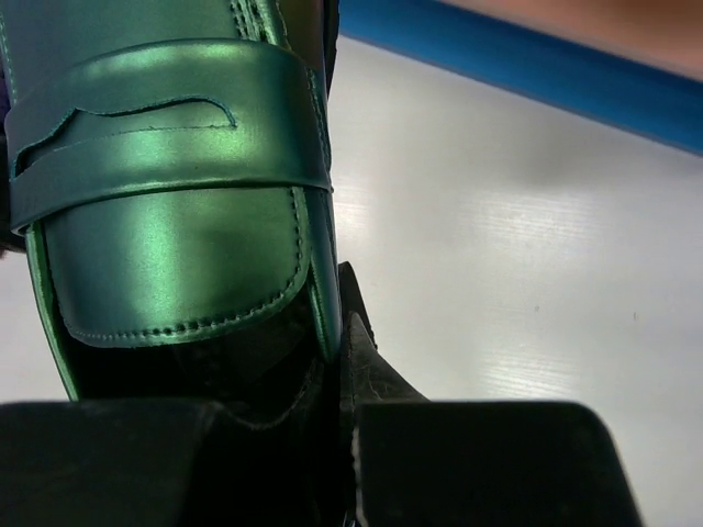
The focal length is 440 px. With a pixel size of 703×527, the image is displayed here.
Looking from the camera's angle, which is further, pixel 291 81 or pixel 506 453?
pixel 291 81

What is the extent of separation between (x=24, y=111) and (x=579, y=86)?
1.483 ft

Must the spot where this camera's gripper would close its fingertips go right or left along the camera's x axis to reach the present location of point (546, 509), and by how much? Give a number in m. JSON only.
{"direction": "right", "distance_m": 0.018}

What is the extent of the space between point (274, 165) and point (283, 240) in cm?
1.7

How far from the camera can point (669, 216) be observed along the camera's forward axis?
1.354 ft

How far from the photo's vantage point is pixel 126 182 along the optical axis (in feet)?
0.293

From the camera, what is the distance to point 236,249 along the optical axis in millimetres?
95

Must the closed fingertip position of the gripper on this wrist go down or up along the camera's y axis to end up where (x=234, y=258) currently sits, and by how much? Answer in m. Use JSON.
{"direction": "up", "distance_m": 0.021}

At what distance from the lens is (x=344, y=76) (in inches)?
18.32

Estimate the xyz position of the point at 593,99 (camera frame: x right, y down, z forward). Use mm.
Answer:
(230, -160, 412)

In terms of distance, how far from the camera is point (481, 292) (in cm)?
44.8

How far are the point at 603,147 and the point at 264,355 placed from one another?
1.404ft

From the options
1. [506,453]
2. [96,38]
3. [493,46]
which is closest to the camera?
[506,453]

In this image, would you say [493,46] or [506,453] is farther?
[493,46]

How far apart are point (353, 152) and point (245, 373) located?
378 mm

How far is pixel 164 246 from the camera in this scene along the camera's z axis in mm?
92

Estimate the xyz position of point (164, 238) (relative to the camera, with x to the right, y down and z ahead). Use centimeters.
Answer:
(-4.0, -0.6, 9.2)

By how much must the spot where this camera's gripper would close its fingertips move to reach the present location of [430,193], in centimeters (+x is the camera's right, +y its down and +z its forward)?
(8.5, -9.5, 30.5)

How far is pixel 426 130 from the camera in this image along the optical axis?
452 millimetres

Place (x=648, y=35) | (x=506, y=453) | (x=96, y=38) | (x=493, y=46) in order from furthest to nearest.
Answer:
(x=493, y=46), (x=648, y=35), (x=96, y=38), (x=506, y=453)

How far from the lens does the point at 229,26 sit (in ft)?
0.305

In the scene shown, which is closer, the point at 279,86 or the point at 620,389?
the point at 279,86

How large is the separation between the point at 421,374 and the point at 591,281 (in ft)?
0.642

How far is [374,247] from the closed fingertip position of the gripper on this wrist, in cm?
32.2

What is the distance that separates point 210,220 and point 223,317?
2.1 centimetres

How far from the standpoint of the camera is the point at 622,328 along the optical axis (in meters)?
0.425

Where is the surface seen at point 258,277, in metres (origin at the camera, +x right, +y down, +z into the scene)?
(-0.021, 0.002, 0.096)
